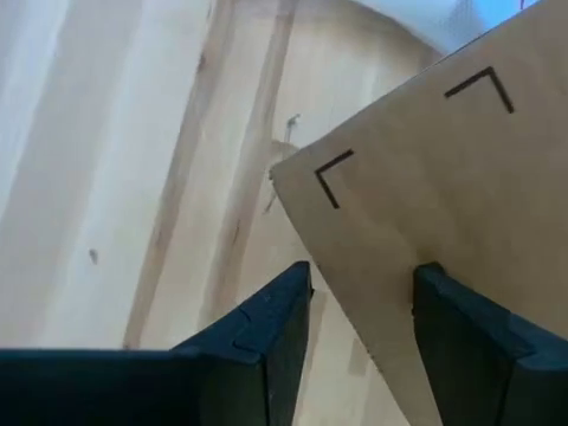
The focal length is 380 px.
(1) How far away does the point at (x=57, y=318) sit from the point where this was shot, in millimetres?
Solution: I'd say 255 millimetres.
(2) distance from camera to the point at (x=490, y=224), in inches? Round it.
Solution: I'd say 4 inches.
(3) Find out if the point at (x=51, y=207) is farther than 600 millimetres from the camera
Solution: No
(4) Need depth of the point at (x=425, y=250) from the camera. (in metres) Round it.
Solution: Estimated at 0.10 metres.
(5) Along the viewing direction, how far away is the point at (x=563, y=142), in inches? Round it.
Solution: It's about 3 inches away.
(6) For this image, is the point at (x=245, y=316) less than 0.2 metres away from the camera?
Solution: Yes
